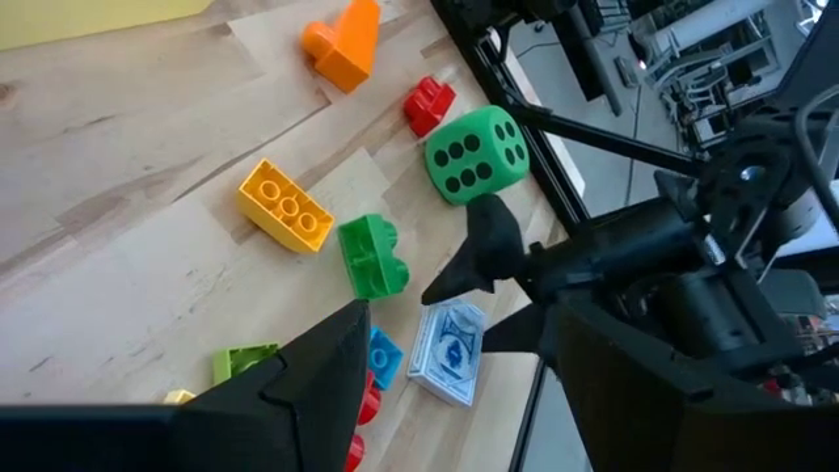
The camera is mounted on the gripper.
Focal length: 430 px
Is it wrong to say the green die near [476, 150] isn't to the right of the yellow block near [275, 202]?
yes
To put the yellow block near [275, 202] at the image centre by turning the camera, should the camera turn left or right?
left
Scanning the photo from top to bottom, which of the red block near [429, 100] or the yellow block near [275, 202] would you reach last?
the yellow block
